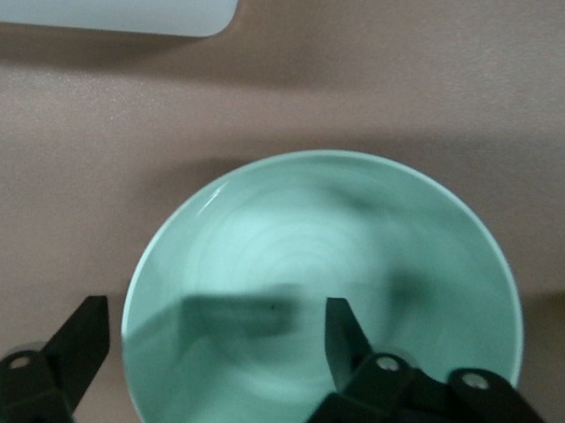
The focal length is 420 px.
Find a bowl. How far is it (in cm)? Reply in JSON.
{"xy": [297, 229], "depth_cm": 16.1}
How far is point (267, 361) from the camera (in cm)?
16.5
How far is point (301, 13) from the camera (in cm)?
15.6
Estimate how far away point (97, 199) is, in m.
0.163
